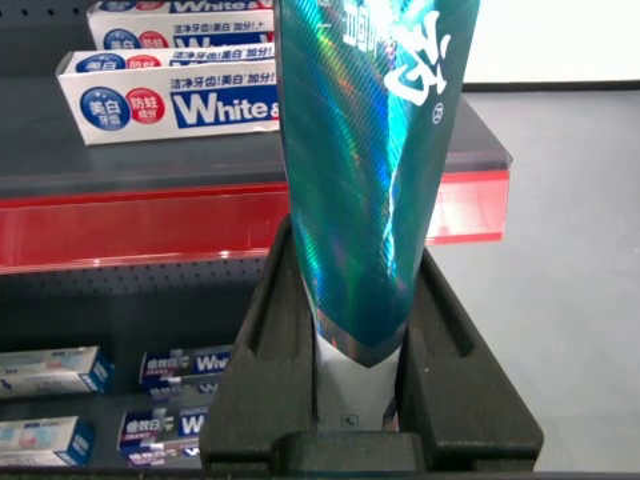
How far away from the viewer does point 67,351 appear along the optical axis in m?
0.579

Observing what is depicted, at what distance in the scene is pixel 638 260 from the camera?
1305 mm

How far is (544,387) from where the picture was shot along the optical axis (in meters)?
1.058

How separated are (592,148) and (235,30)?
1793 mm

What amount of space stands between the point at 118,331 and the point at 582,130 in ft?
6.212

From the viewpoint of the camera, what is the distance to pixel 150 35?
1.018ft

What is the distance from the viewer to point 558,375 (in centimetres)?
107.4

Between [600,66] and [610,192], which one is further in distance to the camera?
[600,66]

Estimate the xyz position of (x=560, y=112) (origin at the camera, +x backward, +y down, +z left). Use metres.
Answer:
(-1.900, -0.554, -1.048)

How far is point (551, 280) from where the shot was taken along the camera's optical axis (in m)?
1.262

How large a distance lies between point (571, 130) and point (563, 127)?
0.032 meters

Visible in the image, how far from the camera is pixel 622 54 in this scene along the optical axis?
202.5cm

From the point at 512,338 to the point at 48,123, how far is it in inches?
45.53

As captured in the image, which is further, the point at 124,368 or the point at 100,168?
the point at 124,368

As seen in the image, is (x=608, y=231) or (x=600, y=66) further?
(x=600, y=66)

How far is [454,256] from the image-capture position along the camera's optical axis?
1344 mm

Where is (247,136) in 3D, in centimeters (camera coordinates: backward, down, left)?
(-26.3, -6.2, 4.4)

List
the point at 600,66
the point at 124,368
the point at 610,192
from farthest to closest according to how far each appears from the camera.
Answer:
the point at 600,66 → the point at 610,192 → the point at 124,368

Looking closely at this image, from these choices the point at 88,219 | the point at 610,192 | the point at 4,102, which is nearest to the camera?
the point at 88,219

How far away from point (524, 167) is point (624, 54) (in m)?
0.977

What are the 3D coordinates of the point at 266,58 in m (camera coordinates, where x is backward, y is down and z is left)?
(-0.248, -0.104, 0.031)

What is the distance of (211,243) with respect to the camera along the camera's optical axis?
23.7cm

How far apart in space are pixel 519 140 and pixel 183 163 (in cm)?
177.6
